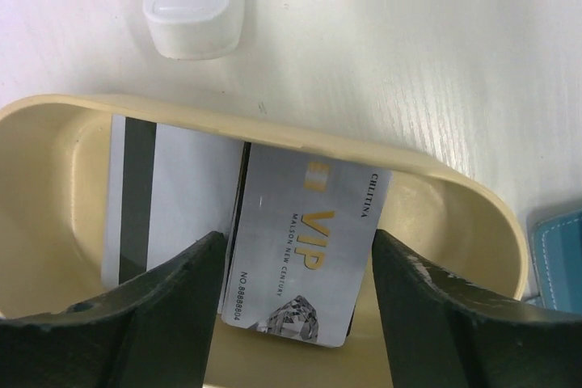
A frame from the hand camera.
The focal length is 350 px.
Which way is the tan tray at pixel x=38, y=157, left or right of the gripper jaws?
left
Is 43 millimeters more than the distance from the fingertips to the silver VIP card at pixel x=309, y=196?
yes
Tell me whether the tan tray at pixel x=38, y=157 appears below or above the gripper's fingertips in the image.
above
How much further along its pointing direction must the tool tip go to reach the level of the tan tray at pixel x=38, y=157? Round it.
0.02 meters
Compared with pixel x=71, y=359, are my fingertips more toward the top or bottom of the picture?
top
